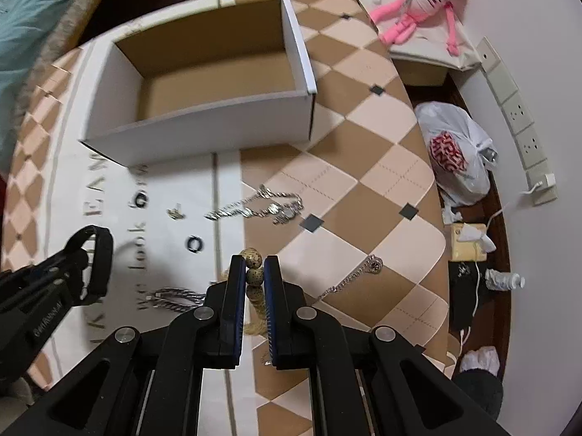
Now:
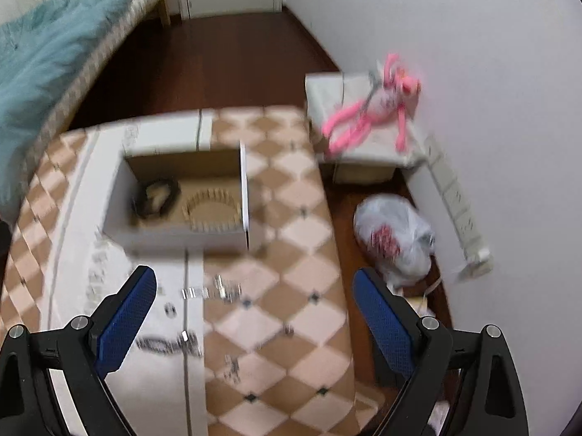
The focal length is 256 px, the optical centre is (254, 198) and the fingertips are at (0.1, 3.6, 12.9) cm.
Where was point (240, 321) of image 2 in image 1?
[303, 249]
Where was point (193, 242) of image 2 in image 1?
[224, 139]
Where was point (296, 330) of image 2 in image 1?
[386, 261]
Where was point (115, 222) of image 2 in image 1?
[105, 122]
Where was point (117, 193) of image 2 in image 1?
[106, 85]
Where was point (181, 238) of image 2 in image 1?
[204, 128]
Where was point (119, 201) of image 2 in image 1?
[110, 95]
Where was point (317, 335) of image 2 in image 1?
[415, 268]
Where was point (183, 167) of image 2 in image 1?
[201, 48]
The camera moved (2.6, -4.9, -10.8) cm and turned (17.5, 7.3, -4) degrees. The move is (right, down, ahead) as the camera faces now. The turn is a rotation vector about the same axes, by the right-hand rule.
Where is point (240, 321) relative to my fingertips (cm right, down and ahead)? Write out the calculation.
Match in image 1: (303, 249)
Lens distortion: too large to triangulate
Depth ≈ 28.2 cm
Right of the camera ≈ -1.7 cm
Down from the camera ≈ 14.8 cm
Offset = (right, down, depth) - fingertips = (-1.7, 14.8, 28.2) - (0.1, 3.6, 12.9) = (-1.8, 11.2, 15.3) cm
Between the fingers? no
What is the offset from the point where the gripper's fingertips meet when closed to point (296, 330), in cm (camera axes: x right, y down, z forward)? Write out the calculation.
Match in image 1: (386, 261)
Lens distortion: too large to triangulate
Depth ≈ 27.4 cm
Right of the camera ≈ 5.0 cm
Down from the camera ≈ 15.8 cm
Offset = (right, down, depth) - fingertips = (5.0, 15.8, 27.4) - (0.1, 3.6, 12.9) = (4.9, 12.2, 14.5) cm
Between the fingers? no
